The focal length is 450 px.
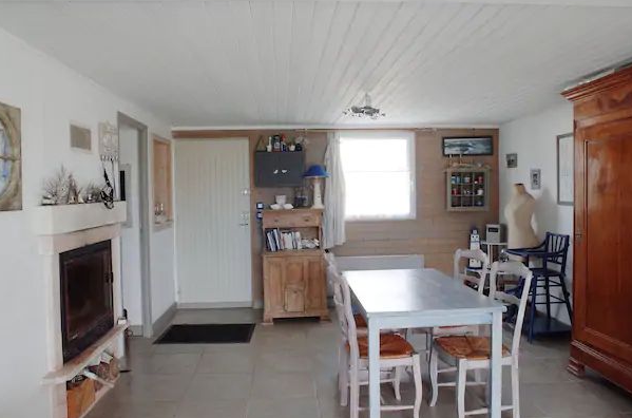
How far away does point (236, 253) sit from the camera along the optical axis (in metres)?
5.68

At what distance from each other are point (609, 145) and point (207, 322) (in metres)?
4.13

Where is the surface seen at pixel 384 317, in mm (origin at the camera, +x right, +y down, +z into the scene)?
(385, 607, 2560)

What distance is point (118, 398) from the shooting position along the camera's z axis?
10.7ft

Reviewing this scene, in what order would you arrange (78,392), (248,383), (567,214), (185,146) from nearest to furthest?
(78,392) → (248,383) → (567,214) → (185,146)

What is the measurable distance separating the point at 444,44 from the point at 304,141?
3.12m

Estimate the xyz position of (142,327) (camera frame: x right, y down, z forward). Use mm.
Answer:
(-1749, 1198, 4568)

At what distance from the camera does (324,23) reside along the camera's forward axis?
2221 mm

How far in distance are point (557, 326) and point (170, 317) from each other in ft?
13.4

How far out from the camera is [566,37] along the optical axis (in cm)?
252

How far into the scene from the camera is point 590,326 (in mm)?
3324

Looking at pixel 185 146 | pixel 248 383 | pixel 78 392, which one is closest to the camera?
pixel 78 392

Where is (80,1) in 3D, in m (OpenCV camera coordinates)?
(-0.96, -0.85, 1.82)

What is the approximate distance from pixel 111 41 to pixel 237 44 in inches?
26.5

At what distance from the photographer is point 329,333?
4.66 meters

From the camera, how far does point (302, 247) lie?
17.1 feet

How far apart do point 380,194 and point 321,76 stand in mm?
2832

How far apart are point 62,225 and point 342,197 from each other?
350cm

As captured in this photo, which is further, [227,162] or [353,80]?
[227,162]

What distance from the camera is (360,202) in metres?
5.79

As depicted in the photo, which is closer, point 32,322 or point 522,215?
point 32,322

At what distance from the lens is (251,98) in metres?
3.93

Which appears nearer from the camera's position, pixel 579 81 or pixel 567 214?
pixel 579 81
